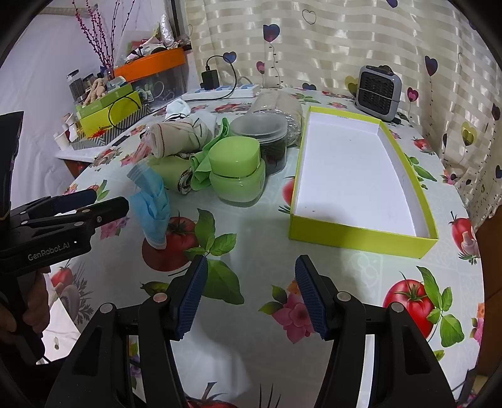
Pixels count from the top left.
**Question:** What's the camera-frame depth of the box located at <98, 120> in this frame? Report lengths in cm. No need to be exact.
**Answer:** Roughly 45cm.

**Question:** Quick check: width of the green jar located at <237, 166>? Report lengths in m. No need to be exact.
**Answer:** Roughly 0.05m.

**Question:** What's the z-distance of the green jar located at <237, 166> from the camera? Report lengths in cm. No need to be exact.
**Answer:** Roughly 17cm.

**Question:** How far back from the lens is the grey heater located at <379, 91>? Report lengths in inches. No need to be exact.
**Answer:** Roughly 12in.

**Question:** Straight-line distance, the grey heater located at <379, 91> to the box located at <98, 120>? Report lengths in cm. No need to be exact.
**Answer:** Roughly 84cm.

